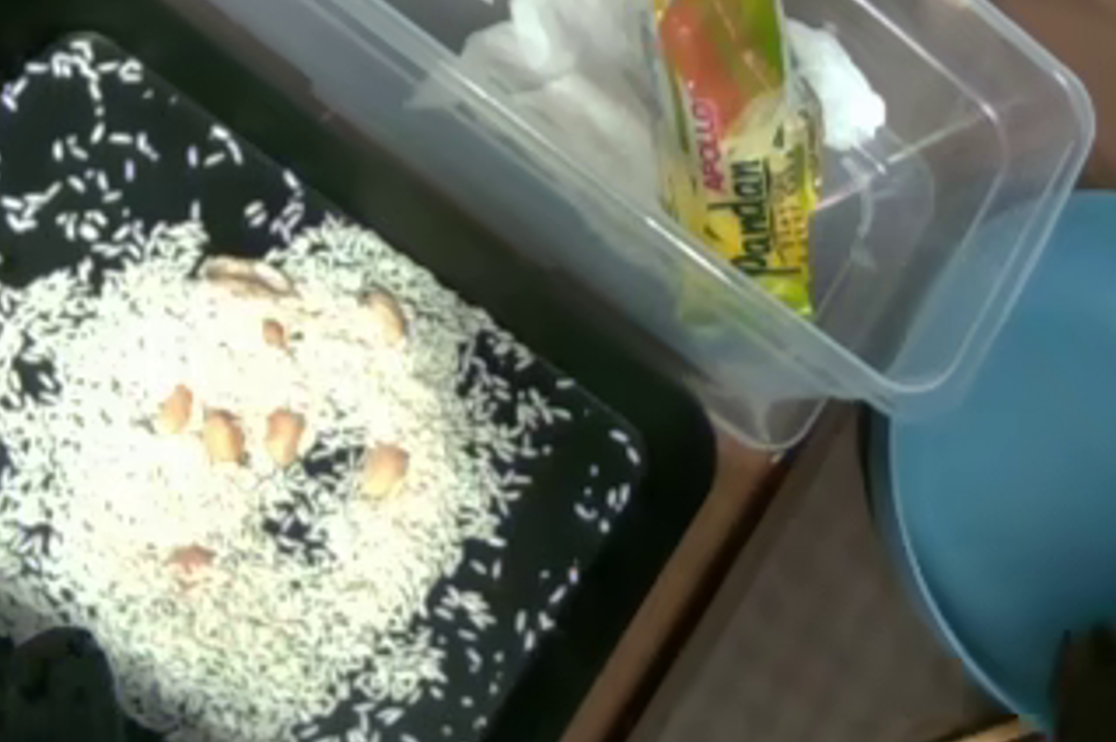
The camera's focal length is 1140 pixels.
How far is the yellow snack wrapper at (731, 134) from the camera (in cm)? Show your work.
Actual span: about 5.5 cm
Edges: (660, 147), (815, 120)
Span in the image = sqrt((815 - 660)^2 + (147 - 120)^2) = 157 px
Depth = focal length * actual span / span in the image = 1140 * 5.5 / 157 = 39.9 cm
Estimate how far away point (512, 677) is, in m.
0.38
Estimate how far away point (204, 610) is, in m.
0.35
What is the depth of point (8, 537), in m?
0.34
